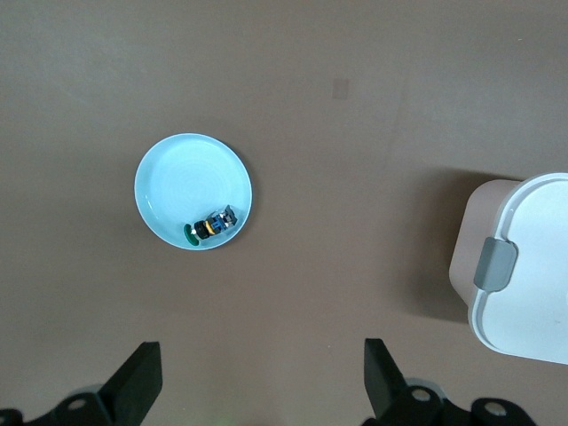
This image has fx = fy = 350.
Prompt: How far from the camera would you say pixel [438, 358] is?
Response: approximately 60.9cm

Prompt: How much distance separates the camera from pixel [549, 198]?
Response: approximately 38.7cm

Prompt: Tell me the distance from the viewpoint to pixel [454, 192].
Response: approximately 54.1cm

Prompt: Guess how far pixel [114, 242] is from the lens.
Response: approximately 57.7cm

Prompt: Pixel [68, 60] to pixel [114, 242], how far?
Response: approximately 28.9cm

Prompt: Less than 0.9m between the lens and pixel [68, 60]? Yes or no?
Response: yes

